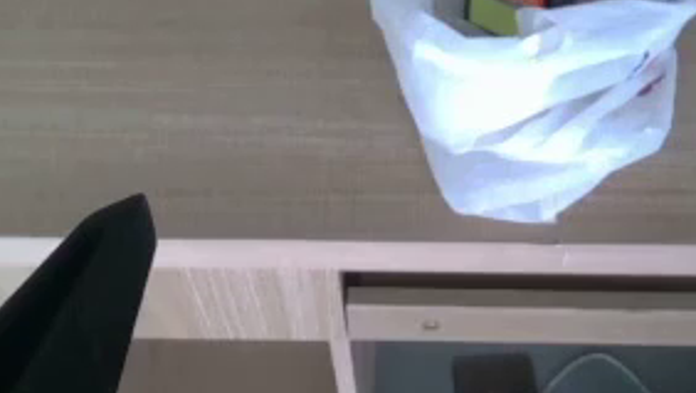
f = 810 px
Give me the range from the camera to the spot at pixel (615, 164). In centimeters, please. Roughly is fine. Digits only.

39

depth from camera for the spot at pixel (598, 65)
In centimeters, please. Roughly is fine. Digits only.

38

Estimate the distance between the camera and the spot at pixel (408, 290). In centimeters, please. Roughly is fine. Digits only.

52

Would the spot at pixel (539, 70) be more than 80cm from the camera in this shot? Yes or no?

No

